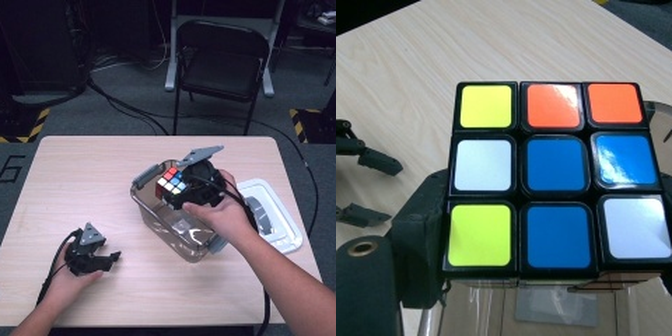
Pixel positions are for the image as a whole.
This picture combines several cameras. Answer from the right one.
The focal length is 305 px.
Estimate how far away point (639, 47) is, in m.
0.445
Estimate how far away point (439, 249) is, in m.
0.073
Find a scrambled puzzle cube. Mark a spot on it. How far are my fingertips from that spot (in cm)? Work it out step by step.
Where the fingertips would meet: at (543, 185), depth ≈ 11.2 cm
Scrambled puzzle cube: at (559, 179), depth ≈ 8.1 cm
Forward = object depth − fingertip depth = 8.1 − 11.2 = -3.1 cm
Right of the fingertips ≈ 0.2 cm
Down from the fingertips ≈ -0.3 cm
Straight-line distance = √(forward² + right² + down²) = √((-3.1)² + 0.2² + (-0.3)²) = 3.1 cm
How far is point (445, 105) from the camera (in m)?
0.382
